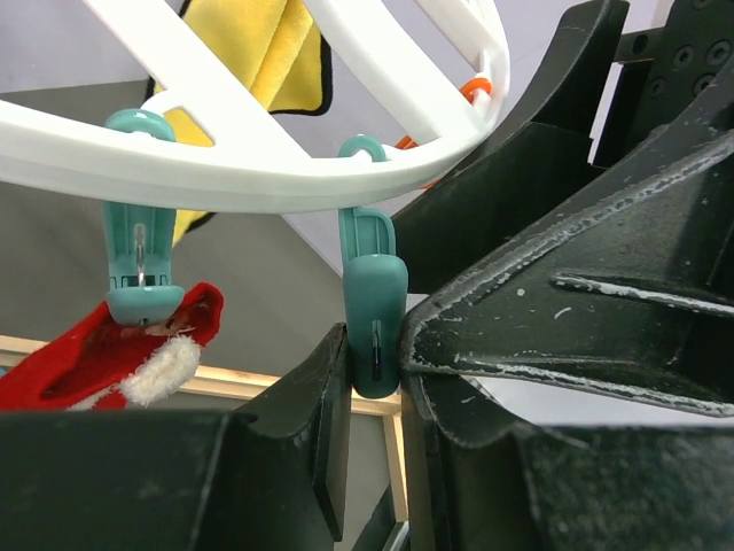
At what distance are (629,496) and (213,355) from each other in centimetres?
54.9

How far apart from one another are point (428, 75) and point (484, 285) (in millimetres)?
77

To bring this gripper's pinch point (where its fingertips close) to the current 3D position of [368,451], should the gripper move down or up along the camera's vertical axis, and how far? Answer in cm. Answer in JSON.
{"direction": "down", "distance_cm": 20.6}

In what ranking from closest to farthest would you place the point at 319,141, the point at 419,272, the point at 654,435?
the point at 654,435 → the point at 419,272 → the point at 319,141

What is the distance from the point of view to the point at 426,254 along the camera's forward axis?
0.465 feet

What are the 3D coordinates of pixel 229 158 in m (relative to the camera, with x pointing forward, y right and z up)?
(0.085, -0.027, 0.022)

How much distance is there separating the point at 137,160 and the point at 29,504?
0.200 feet

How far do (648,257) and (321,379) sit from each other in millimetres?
76

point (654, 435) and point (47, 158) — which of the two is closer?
point (654, 435)

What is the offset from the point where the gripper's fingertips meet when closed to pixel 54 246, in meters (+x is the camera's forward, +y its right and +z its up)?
(0.343, -0.355, 0.052)

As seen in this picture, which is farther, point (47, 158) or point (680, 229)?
point (680, 229)

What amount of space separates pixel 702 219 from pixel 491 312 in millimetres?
52

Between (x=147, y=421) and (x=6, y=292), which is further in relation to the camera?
(x=6, y=292)

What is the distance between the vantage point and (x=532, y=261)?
9.0cm

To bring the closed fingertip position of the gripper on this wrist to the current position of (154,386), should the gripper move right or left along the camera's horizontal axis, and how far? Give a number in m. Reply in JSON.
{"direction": "left", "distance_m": 0.058}

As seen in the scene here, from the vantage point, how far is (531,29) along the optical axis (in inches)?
20.72

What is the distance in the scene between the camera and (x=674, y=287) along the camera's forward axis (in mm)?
101

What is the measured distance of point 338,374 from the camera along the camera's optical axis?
0.101m

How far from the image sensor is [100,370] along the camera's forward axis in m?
0.109

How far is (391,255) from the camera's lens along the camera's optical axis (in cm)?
11.3

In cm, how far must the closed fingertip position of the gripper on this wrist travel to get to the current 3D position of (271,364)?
45.0

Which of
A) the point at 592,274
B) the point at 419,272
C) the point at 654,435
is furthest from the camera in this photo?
the point at 419,272

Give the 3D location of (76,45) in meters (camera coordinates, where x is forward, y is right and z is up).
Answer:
(0.605, -0.406, 0.315)

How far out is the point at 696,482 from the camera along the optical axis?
0.031m

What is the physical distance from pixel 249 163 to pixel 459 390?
0.200ft

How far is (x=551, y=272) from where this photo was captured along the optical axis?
0.304 ft

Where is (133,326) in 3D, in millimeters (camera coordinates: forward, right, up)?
(112, -60, -13)
